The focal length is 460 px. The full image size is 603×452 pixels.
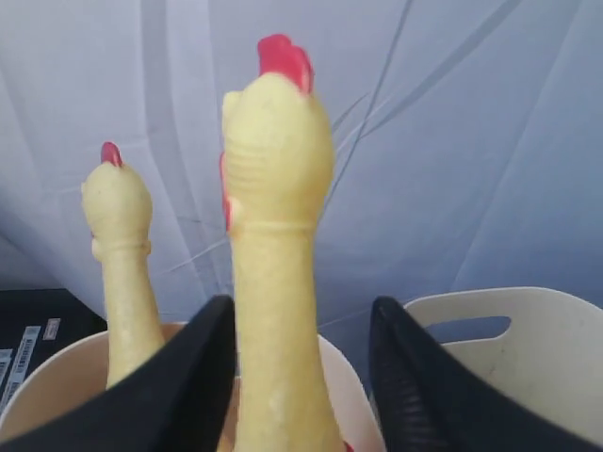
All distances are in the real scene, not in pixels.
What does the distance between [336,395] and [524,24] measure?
295mm

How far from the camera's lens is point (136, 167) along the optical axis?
1.300 feet

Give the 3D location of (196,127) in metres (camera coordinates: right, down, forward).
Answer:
(-0.084, -0.063, 0.376)

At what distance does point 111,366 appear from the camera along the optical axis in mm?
238

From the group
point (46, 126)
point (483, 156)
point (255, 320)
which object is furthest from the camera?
point (483, 156)

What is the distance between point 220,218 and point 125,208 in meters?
0.179

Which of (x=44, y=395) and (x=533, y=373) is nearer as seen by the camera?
(x=44, y=395)

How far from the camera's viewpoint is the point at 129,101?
0.358 m

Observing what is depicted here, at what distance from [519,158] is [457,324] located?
0.165m

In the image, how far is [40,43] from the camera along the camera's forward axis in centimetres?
32.7

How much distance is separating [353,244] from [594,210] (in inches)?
9.58

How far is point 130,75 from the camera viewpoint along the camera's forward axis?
346 millimetres

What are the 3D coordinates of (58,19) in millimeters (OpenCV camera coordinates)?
(-164, -126, 318)

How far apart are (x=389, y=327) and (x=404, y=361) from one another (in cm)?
1.1

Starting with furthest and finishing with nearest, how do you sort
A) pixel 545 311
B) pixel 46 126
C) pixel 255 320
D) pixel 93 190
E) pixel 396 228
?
pixel 396 228
pixel 46 126
pixel 545 311
pixel 93 190
pixel 255 320

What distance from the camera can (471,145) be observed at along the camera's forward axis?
0.411m

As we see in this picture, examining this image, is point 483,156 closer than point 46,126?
No

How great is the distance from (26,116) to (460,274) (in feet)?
1.454

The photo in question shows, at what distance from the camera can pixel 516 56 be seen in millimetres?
363

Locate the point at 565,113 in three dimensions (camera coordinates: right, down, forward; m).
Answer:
(0.226, -0.078, 0.399)

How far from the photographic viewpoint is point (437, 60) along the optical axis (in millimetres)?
359

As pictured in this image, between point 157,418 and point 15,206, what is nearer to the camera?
point 157,418

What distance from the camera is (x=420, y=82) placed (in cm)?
36.9
